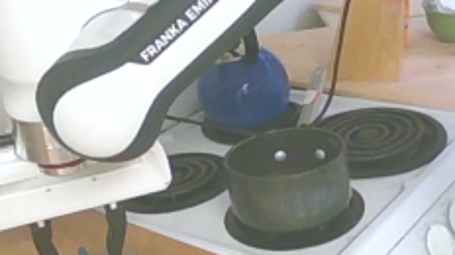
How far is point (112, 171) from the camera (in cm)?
79.3
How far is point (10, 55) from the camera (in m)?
0.682
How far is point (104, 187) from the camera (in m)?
0.798
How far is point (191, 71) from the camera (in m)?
0.594
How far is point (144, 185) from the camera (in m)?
0.814
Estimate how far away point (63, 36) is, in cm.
68.4
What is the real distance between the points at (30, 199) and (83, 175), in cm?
5.5
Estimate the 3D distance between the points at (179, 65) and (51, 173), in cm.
25.1
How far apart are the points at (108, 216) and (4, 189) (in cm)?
11.2
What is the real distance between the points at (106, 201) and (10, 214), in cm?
9.3
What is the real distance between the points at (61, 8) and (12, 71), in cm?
7.2
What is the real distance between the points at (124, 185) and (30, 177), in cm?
9.3
